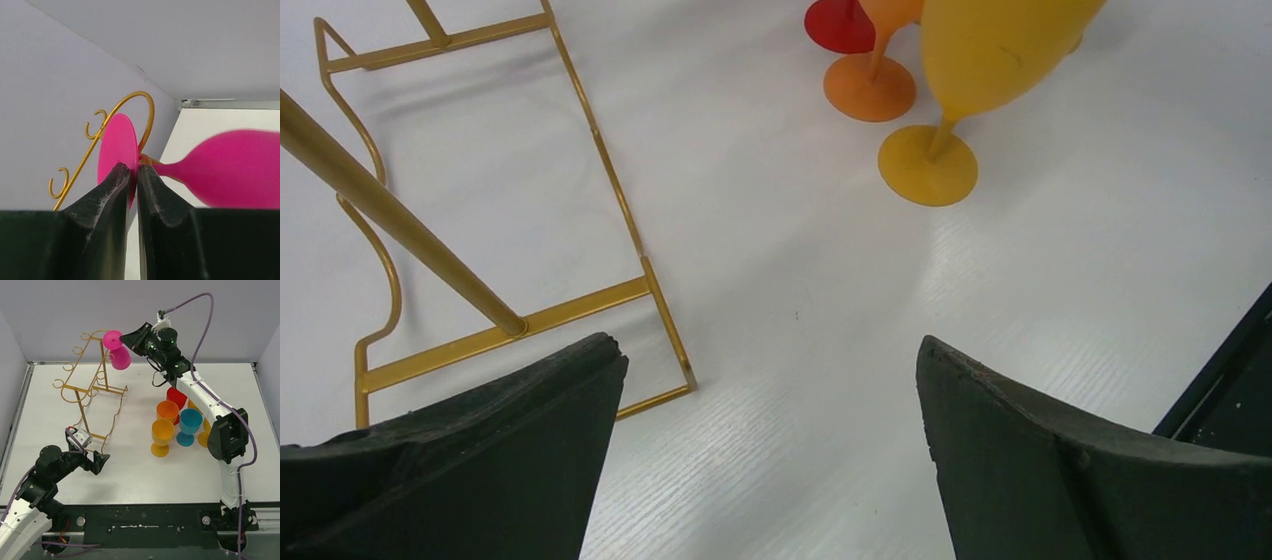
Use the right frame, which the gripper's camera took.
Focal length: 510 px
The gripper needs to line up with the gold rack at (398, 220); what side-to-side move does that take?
left: 4.8 inches
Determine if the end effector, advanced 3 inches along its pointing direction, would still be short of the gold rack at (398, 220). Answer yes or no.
no
